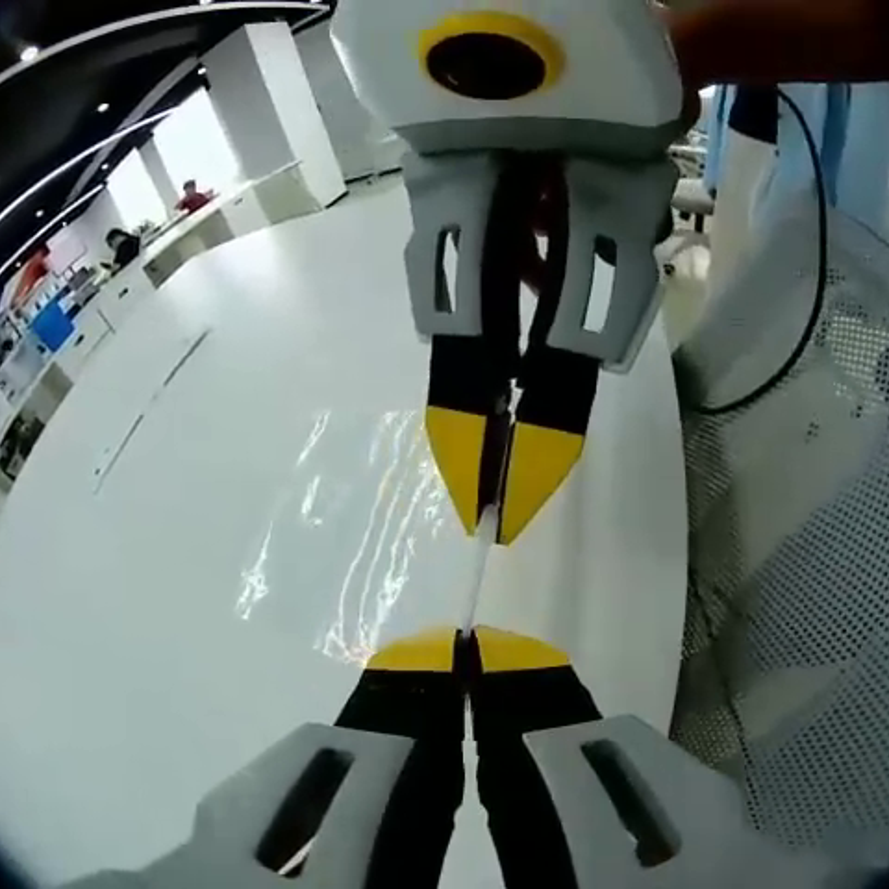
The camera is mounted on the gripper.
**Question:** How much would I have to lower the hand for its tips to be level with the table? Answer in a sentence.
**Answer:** The drop is 0.067 meters.

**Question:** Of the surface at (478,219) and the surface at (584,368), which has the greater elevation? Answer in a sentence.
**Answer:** It's the surface at (478,219).

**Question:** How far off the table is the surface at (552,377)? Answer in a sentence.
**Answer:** It's 0.116 meters up.

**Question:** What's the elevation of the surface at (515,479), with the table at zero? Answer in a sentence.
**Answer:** It's 0.091 meters up.

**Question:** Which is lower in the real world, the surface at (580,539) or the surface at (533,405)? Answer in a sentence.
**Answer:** It's the surface at (580,539).

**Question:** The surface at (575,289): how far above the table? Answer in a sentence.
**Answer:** It's 0.137 meters up.

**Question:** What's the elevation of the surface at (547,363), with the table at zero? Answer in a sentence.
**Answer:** Its height is 0.119 meters.

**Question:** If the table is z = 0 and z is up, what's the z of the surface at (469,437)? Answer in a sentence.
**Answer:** Its height is 0.099 meters.

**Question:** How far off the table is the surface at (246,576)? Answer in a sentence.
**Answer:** It's 0.000 meters up.

